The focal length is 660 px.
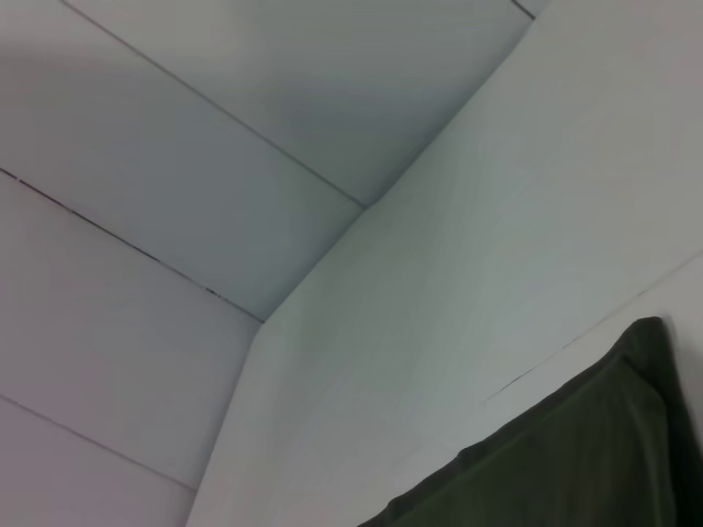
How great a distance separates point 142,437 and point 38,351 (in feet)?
0.694

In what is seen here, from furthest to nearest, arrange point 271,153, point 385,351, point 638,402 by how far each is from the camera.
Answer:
1. point 271,153
2. point 385,351
3. point 638,402

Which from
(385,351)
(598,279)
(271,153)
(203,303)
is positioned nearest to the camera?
(598,279)

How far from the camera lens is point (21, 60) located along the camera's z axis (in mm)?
1023

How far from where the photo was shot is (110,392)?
1095 mm

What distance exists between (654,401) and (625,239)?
151 millimetres

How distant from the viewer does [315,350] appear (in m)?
0.940

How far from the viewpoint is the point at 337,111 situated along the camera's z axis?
3.318ft

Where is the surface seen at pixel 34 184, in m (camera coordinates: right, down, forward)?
(-0.570, -0.144, 1.185)

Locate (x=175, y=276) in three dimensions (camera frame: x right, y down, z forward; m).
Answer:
(-0.352, 0.018, 1.286)

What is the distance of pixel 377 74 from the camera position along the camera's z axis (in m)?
0.965

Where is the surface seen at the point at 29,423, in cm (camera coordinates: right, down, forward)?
(-48.7, 23.2, 99.6)

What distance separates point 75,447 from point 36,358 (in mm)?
155

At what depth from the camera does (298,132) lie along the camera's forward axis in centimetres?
104.3

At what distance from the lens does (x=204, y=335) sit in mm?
1259

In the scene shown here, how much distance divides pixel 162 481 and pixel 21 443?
216 mm

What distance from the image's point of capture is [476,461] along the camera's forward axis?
0.465 m

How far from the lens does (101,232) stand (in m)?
1.241

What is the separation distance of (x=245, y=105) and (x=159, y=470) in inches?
23.33

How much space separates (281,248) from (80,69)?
43.2 cm

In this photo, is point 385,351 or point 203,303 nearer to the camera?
point 385,351

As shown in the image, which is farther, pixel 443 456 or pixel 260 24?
pixel 260 24
